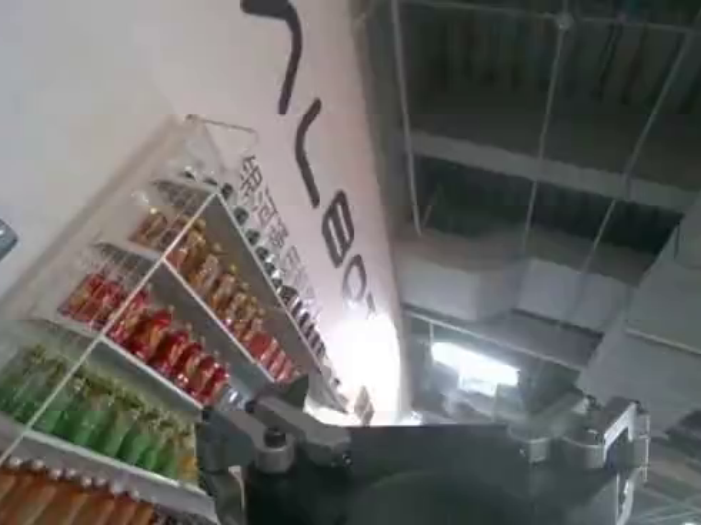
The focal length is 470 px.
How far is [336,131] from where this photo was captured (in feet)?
10.63

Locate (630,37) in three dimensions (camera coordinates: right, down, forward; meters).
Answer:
(1.857, -1.493, 2.980)

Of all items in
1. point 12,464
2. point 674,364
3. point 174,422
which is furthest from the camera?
point 674,364

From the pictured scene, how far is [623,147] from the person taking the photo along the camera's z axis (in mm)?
3258

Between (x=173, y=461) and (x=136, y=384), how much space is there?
41.9cm

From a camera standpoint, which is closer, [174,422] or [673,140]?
[174,422]

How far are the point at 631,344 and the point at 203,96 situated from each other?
432.4 cm

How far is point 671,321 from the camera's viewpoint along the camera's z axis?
12.315 feet

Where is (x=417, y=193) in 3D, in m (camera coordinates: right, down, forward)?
(0.694, -0.703, 4.799)

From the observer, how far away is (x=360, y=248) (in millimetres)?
4266

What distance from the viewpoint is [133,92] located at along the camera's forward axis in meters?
1.81

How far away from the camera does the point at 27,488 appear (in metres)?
1.53

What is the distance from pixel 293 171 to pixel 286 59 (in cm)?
65.6

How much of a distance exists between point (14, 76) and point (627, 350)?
16.478ft

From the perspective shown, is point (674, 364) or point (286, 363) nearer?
point (286, 363)

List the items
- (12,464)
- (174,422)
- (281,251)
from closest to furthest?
(12,464)
(174,422)
(281,251)

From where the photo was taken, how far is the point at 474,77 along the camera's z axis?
3.91m

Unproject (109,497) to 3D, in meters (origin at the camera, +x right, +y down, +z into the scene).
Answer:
(-0.900, 0.881, 1.832)

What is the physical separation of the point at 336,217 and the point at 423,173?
4.967 feet

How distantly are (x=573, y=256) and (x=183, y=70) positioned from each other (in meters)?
3.93

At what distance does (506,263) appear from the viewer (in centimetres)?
464.0

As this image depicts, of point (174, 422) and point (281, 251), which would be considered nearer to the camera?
point (174, 422)

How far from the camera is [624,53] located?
3079mm
